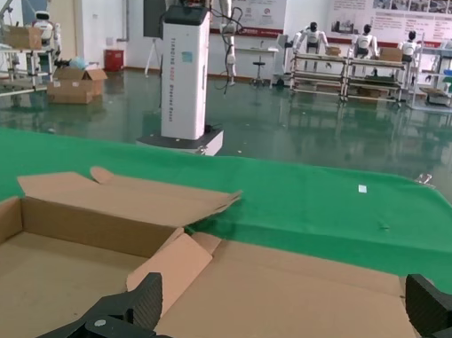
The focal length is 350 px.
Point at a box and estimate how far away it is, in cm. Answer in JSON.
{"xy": [19, 37], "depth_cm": 460.5}
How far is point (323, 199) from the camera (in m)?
0.655
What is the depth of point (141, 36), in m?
6.960
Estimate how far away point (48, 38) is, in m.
4.954
